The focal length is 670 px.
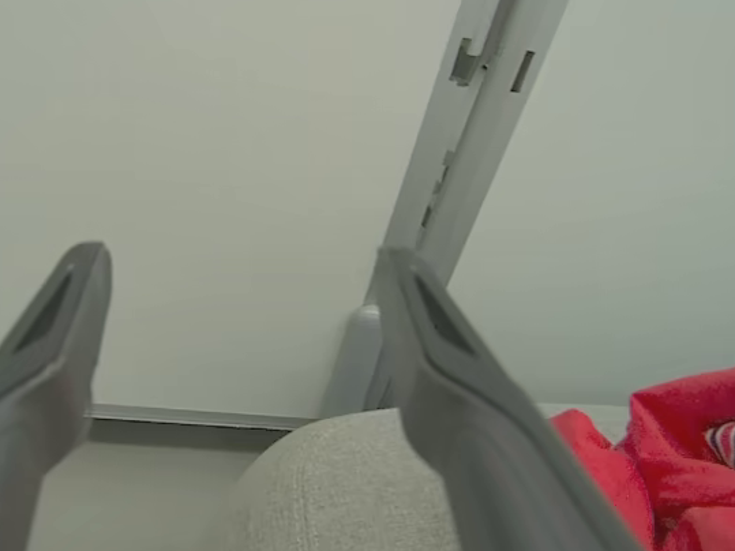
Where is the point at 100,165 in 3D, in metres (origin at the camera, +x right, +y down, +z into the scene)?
(-0.220, -0.090, 0.521)

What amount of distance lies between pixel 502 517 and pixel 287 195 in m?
0.53

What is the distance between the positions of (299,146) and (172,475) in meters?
0.40

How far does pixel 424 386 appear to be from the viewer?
3.52 inches

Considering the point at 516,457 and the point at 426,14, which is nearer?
the point at 516,457

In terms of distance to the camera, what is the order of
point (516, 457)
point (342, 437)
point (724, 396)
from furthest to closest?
1. point (342, 437)
2. point (724, 396)
3. point (516, 457)

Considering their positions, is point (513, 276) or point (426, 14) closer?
point (426, 14)

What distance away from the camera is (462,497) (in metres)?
0.08

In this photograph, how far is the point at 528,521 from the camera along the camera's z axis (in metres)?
0.07

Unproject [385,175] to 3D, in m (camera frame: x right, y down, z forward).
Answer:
(0.015, -0.088, 0.599)

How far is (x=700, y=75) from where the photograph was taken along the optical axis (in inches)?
24.38

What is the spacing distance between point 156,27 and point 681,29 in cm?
42.7

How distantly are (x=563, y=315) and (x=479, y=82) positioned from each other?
0.28m

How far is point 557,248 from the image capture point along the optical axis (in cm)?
69.3

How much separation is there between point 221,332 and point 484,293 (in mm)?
262

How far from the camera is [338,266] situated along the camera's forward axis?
64.2 cm

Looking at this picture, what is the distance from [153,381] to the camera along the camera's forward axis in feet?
2.18

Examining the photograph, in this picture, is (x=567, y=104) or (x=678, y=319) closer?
(x=567, y=104)

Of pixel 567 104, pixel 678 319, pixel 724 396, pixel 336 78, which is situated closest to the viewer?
pixel 724 396

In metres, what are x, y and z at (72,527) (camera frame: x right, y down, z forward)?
(-0.286, 0.250, 0.634)

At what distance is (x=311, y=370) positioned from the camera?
706 millimetres

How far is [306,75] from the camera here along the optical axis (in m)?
0.53

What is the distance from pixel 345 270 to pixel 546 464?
571 millimetres
